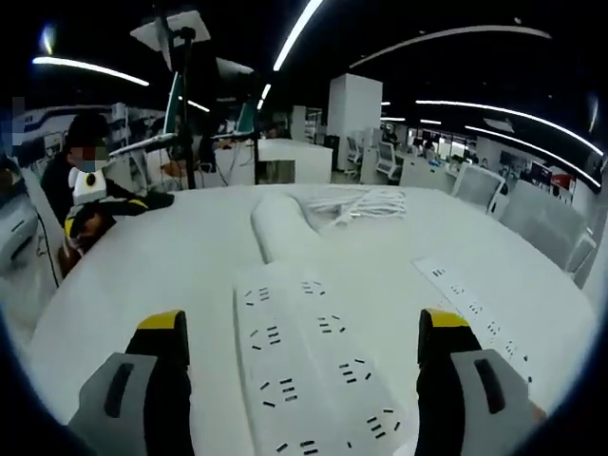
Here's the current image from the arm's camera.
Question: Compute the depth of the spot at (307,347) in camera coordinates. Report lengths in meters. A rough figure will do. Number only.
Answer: 0.13

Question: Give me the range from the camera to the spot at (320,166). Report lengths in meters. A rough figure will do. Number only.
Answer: 2.10

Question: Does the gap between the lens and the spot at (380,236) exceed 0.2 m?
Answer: yes

